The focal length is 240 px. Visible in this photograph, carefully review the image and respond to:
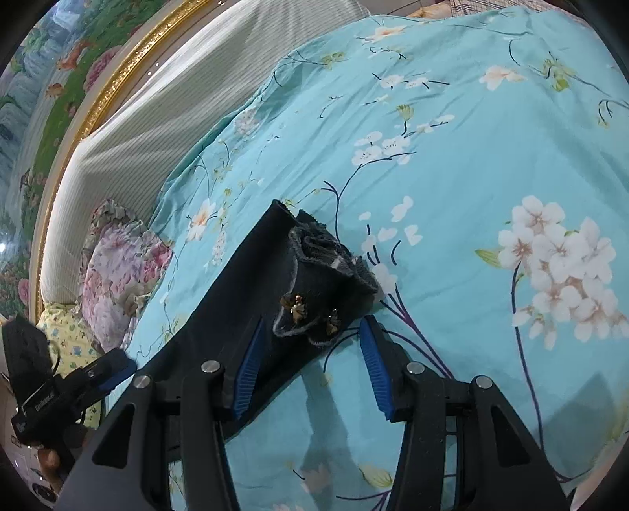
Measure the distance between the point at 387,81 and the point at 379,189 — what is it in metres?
0.174

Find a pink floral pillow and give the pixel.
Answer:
[122, 275]

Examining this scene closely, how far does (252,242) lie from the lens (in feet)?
0.580

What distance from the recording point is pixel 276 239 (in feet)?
0.567

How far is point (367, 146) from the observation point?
19.2 centimetres

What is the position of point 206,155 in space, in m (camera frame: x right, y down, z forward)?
(-0.241, -0.237, 0.475)

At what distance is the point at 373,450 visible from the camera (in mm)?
86

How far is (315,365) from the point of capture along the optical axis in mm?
134

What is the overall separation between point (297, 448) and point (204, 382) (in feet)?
0.288

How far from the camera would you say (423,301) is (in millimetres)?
105

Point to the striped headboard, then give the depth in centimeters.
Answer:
[157, 110], 39.6 centimeters

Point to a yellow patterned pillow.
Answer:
(67, 326)

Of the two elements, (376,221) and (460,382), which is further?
(376,221)

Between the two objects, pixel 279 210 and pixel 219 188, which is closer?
pixel 279 210

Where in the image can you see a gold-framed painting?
(59, 59)

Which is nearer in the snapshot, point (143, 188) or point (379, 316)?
point (379, 316)

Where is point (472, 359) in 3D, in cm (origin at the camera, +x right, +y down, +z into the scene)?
(6.5, 4.1, 7.7)

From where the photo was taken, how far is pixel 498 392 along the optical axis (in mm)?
55

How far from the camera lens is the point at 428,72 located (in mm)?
176

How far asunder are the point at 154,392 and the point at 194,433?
2.8 cm

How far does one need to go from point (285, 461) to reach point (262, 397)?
0.049 m
